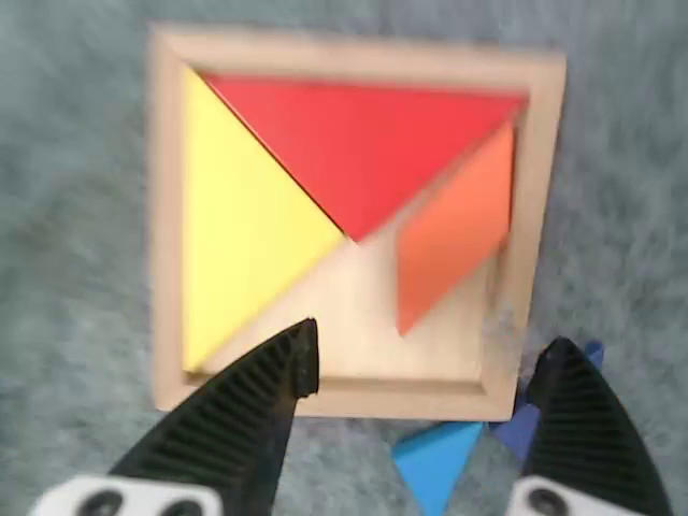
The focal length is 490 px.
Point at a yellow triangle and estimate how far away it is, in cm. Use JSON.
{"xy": [242, 238], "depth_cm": 16.2}
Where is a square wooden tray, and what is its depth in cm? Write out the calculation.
Pixel: (355, 44)
Endpoints: (149, 216), (540, 234)
Apparent span = sqrt((540 - 149)^2 + (234 - 216)^2) = 391 px
True span ≈ 12.9 cm
Depth = focal length * true span / apparent span = 490 * 12.9 / 391 = 16.2 cm
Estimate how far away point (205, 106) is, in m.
0.153
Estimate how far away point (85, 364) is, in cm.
17.7
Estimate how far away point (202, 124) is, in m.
0.154
